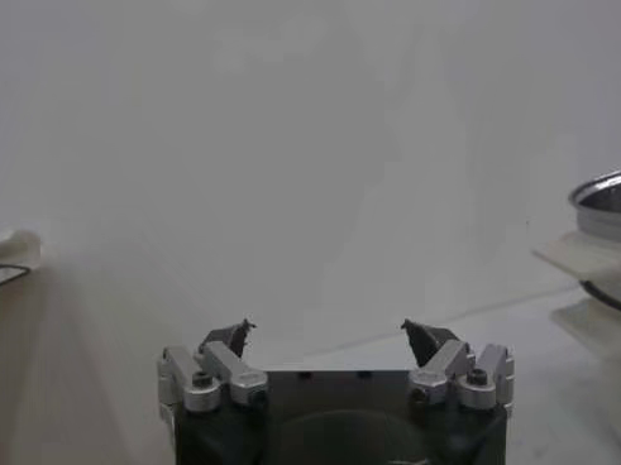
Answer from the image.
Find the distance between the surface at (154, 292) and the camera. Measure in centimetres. 66.7cm
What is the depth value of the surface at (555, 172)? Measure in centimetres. 66.1cm
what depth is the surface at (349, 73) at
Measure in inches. 24.0in
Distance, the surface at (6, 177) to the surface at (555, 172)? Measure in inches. 33.4in
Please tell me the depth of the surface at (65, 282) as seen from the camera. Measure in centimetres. 65.7cm
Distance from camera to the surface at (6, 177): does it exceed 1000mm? No
